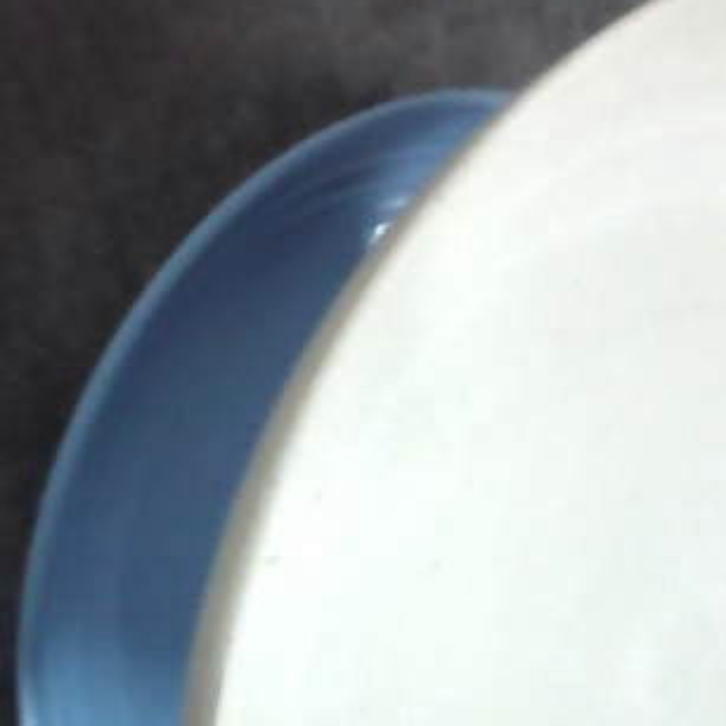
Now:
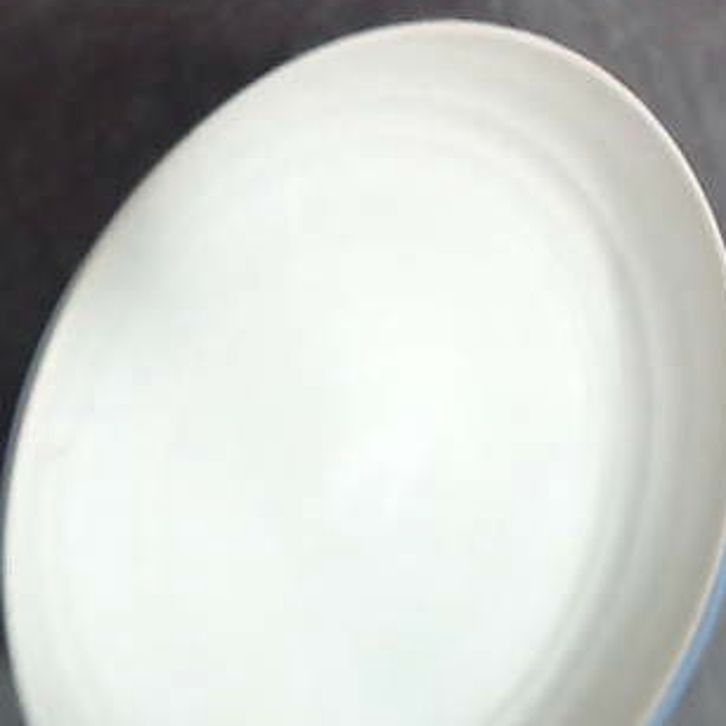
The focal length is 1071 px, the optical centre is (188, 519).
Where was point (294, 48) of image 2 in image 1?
[398, 90]
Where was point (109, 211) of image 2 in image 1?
[192, 219]
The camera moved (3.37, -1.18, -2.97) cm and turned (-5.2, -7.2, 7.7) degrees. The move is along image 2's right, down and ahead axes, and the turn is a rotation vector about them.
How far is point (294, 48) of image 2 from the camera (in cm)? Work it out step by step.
Match in image 1: (398, 90)
Lens distortion: small
Without the rotation = (398, 90) rotated by (5.2, 7.2, -7.7) degrees = (483, -79)
Disparity in x = 483 − 294 = 189 px
Pixels from centre = 483 − 188 = 295 px
Depth = (focal length × move right − pixels from centre × move ahead) ÷ disparity = (1071 × 3.37 − 295 × (-2.97)) ÷ 189 = (3609.27 − (-876.15)) ÷ 189 = 4485.42 ÷ 189 = 23.7 cm
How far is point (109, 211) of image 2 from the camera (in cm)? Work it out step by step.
Match in image 1: (192, 219)
Lens distortion: small
Without the rotation = (192, 219) rotated by (5.2, 7.2, -7.7) degrees = (281, 102)
Disparity in x = 281 − 109 = 172 px
Pixels from centre = 281 − 188 = 93 px
Depth = (focal length × move right − pixels from centre × move ahead) ÷ disparity = (1071 × 3.37 − 93 × (-2.97)) ÷ 172 = (3609.27 − (-276.21)) ÷ 172 = 3885.48 ÷ 172 = 22.6 cm
